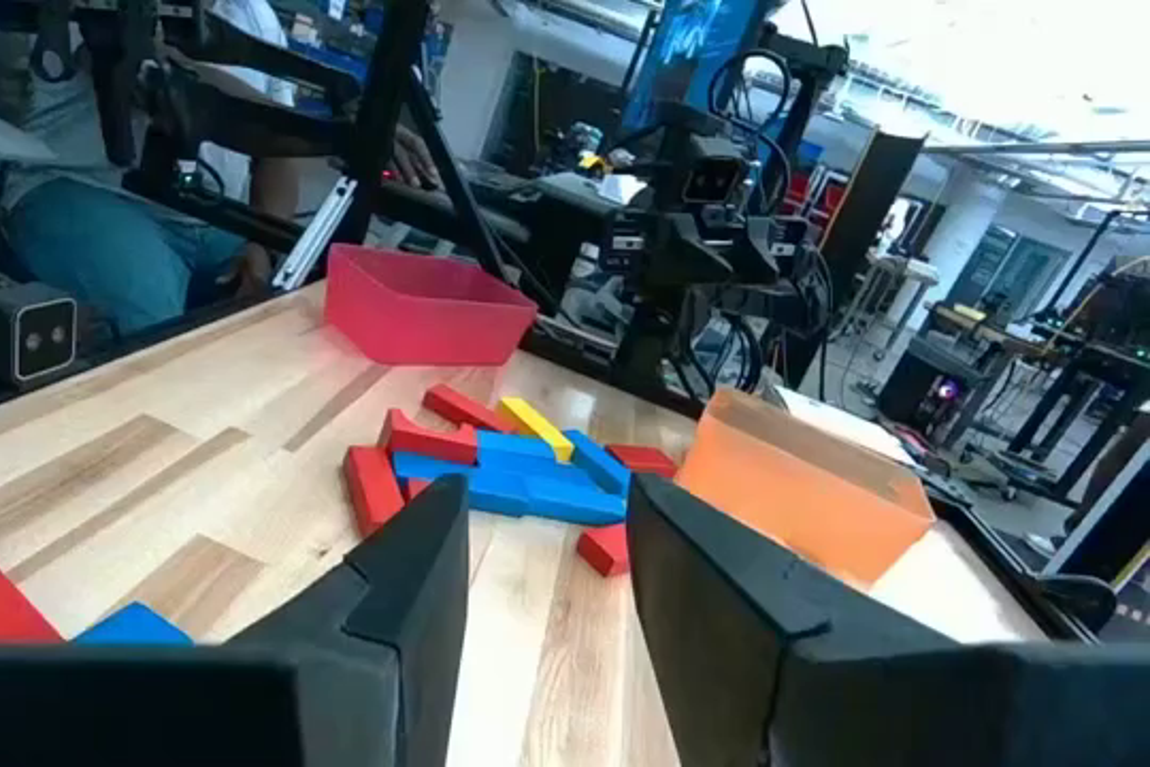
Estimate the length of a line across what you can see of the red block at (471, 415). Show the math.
Actual span ~ 6.7 cm
Edges: (428, 392), (501, 431)
Span in the image = sqrt((501 - 428)**2 + (431 - 392)**2) = 83 px
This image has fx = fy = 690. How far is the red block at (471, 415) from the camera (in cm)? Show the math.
Distance = focal length * actual span / span in the image = 690 * 6.7 / 83 = 55.7 cm
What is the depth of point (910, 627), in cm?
6.1
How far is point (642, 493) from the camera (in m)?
0.097
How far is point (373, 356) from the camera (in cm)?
60.4
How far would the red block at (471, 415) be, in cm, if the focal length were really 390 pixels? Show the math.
Distance = focal length * actual span / span in the image = 390 * 6.7 / 83 = 31.5 cm
